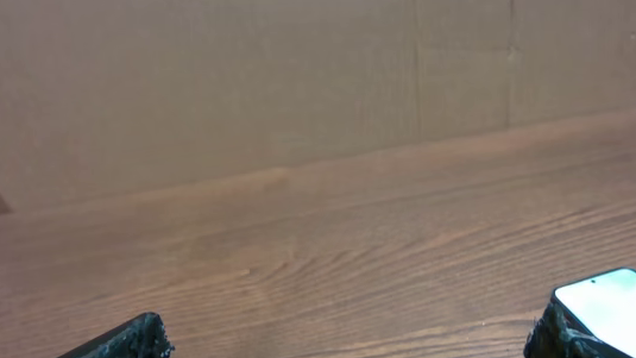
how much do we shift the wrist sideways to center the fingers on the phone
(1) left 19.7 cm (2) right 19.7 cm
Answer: (2) right 19.7 cm
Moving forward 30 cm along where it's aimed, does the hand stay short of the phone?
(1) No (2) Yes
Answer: (1) No
